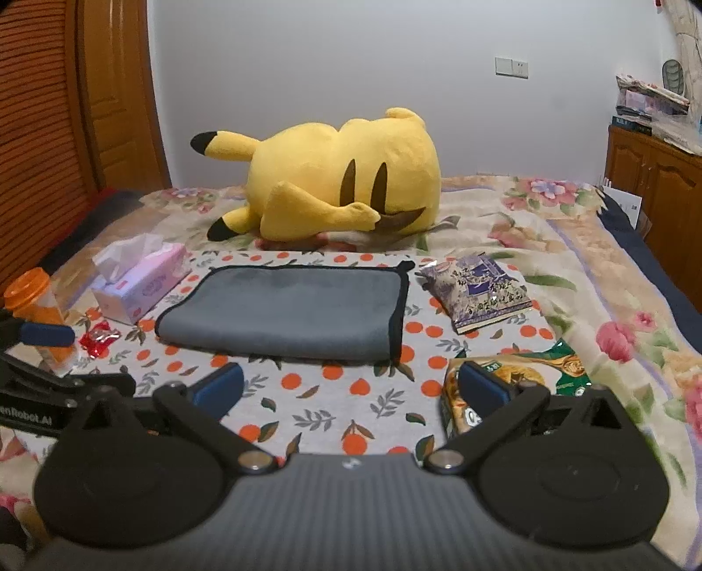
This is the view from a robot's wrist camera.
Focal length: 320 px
camera proximity point (477, 110) vs point (406, 171): point (406, 171)
lens-to-point (138, 325) distance (inches): 15.6
point (254, 440)/point (404, 367) closer to camera: point (254, 440)
viewer distance to point (354, 55) (inches): 50.4
